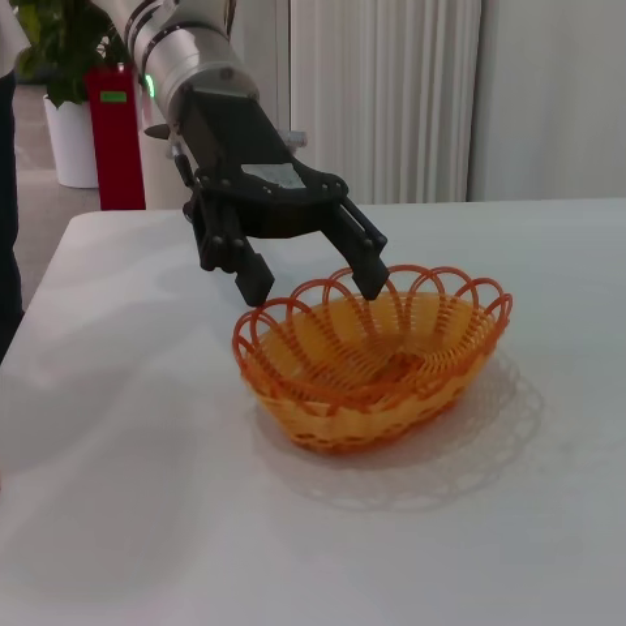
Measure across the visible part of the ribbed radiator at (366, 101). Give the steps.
Physical span ≈ 40.2 cm
Edges: (291, 101), (472, 101)
Span in the image = 472 - 291 = 181 px
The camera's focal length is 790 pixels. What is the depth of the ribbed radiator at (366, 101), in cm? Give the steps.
Distance = focal length × physical span / span in the image = 790 × 40.2 / 181 = 175.5 cm
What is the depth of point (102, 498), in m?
0.34
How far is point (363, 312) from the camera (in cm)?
48.4
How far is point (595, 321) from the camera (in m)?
0.54
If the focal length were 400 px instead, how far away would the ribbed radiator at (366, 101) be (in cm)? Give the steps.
Distance = focal length × physical span / span in the image = 400 × 40.2 / 181 = 88.8 cm
